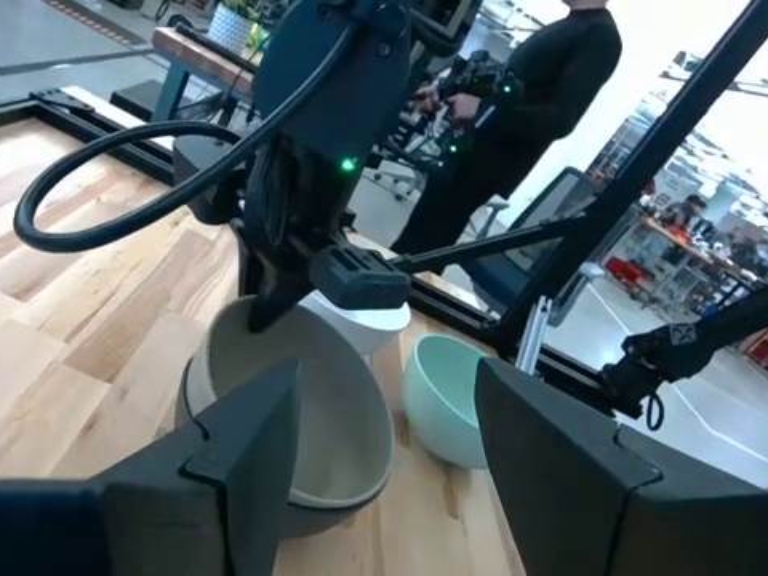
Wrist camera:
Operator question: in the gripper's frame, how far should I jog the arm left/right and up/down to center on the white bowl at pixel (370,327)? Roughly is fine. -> 1 centimeter right; 15 centimeters down
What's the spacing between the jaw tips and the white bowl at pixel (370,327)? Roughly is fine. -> Roughly 39 centimeters
